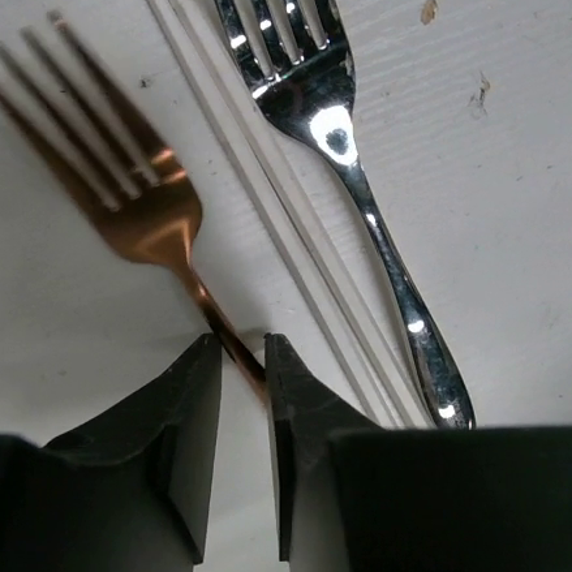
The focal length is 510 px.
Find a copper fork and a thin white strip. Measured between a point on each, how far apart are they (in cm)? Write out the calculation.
Copper fork: at (149, 224), depth ≈ 12.7 cm
Thin white strip: at (373, 368), depth ≈ 16.9 cm
Offset across the image ≈ 7.8 cm
Depth offset = 16.9 - 12.7 = 4.2 cm
Distance = √(offset across the image² + depth offset²) = √(7.8² + 4.2²) = 8.9 cm
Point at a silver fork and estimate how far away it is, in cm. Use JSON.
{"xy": [305, 94], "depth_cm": 12.3}
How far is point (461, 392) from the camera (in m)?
0.18
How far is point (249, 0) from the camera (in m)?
0.11
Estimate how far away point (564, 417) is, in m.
0.20
